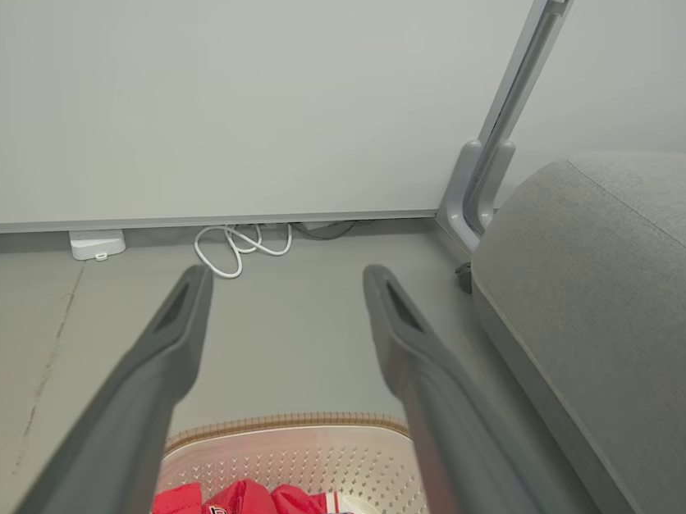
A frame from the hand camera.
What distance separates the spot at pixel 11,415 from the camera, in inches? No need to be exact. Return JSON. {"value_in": 18}
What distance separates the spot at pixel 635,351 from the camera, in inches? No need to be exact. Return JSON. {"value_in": 16}
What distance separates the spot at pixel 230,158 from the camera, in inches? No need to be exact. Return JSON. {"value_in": 26}
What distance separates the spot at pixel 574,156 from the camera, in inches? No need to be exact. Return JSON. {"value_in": 22}
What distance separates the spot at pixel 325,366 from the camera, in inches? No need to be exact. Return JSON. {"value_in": 24}
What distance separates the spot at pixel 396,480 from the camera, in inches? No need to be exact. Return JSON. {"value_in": 17}
